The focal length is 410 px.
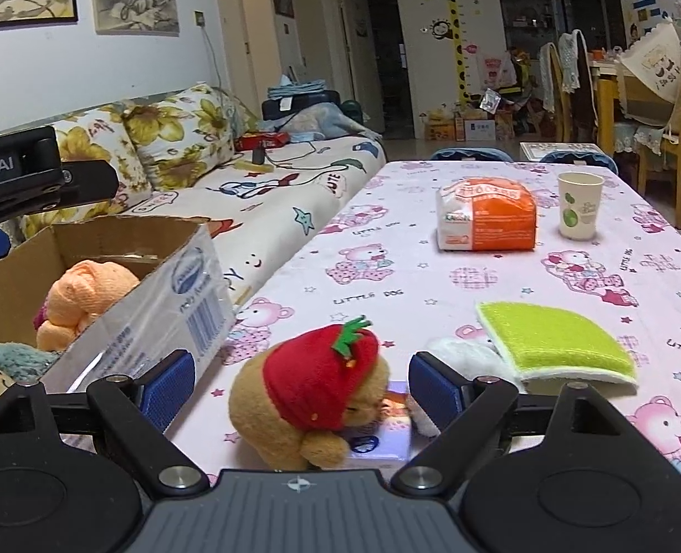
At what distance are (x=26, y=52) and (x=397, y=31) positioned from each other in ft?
13.268

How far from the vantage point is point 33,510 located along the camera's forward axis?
0.037 metres

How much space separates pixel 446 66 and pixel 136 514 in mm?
4200

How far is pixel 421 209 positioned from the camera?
24.45 inches

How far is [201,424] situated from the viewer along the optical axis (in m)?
0.254

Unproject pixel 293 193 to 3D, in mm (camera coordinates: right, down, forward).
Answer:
(-128, -227, 1112)

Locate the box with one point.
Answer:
(143, 317)

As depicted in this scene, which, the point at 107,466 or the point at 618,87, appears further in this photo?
the point at 618,87

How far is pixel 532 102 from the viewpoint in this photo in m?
3.460

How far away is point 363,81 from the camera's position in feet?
13.658

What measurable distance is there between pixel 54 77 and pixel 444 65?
138.29 inches

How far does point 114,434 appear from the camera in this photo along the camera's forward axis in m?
0.065

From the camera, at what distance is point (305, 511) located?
1.96 inches

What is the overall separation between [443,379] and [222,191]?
46.90 inches

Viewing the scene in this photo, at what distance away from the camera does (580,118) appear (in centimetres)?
187.4

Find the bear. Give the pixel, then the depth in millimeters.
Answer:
(310,395), 171 millimeters

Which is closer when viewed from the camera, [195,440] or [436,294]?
[195,440]

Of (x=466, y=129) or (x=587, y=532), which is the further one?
(x=466, y=129)

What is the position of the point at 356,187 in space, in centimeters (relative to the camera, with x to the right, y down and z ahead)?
(5.2, -27.7, 126.2)
